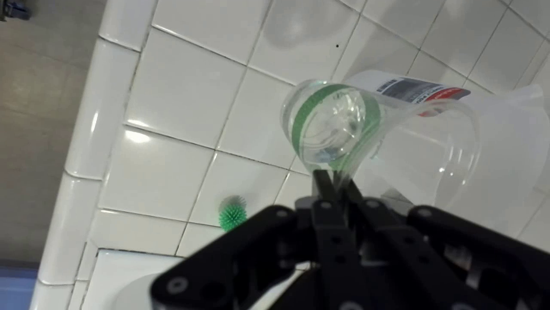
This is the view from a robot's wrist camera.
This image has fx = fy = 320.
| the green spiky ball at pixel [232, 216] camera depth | 42.1 cm |
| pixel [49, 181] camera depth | 134.2 cm |
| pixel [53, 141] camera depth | 128.2 cm |
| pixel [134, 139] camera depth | 36.4 cm |
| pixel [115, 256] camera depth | 41.5 cm |
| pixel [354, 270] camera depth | 8.4 cm |
